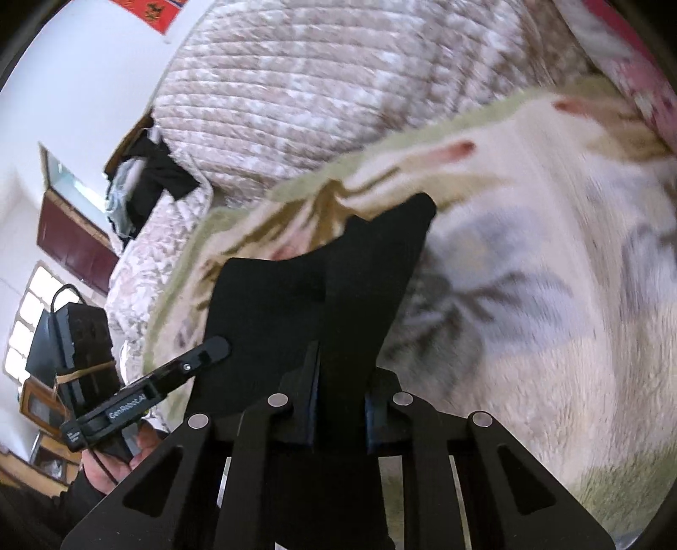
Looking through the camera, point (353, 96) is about 13 inches away.
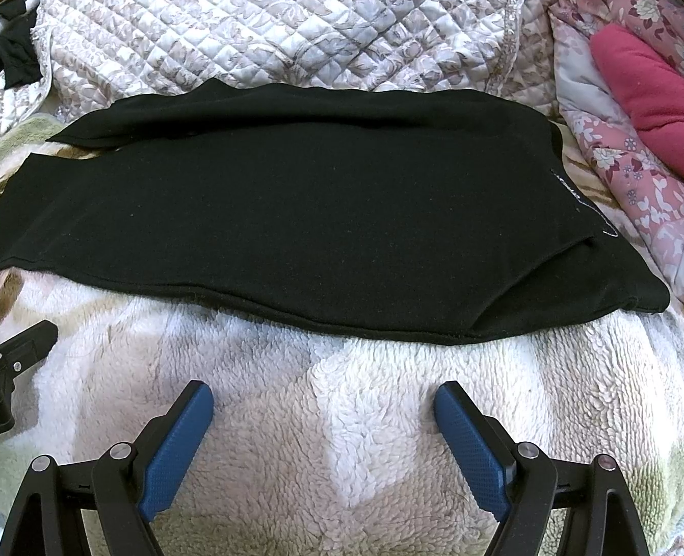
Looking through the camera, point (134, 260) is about 5 inches away.
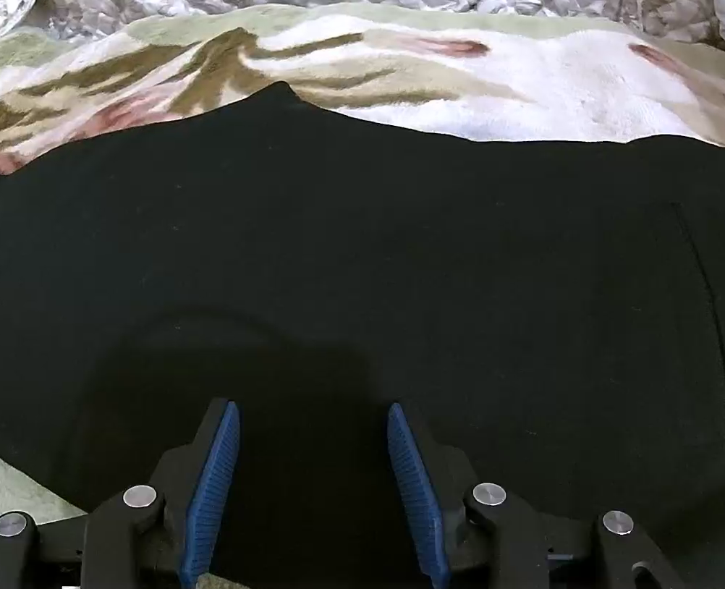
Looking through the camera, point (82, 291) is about 6 inches away.
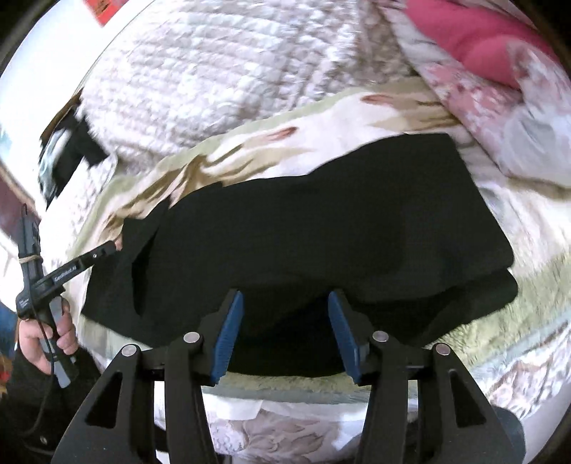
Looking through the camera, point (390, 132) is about 9 inches away.
